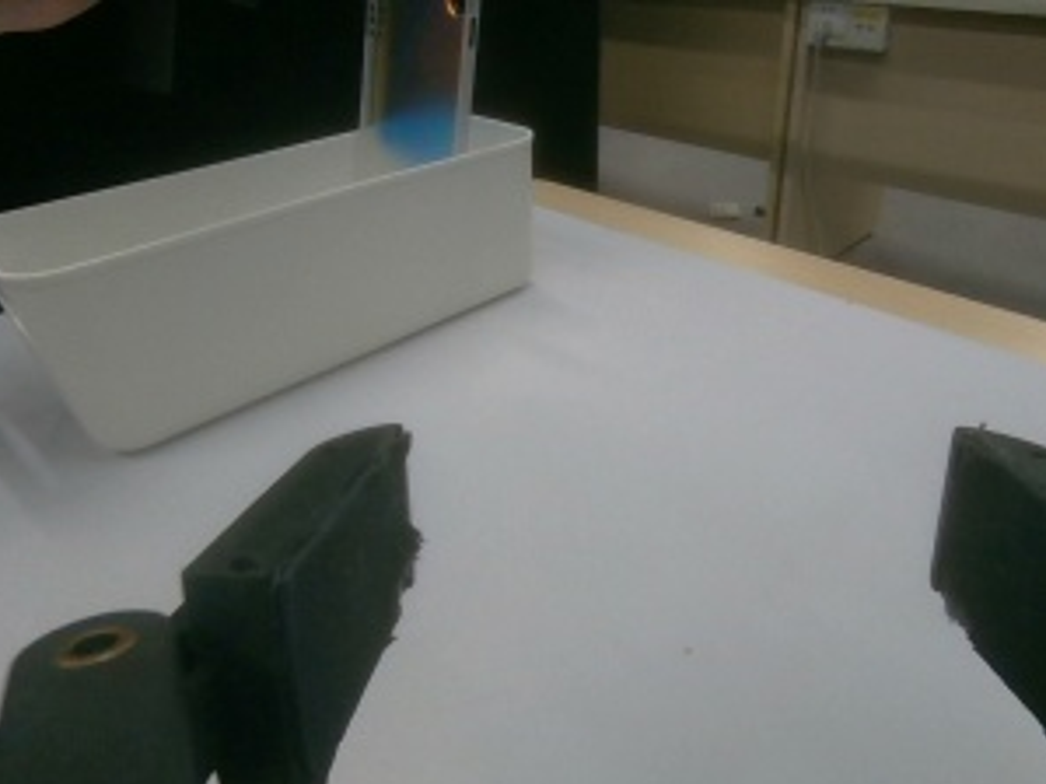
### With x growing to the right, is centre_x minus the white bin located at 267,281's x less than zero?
no

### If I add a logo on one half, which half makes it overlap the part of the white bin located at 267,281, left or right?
left

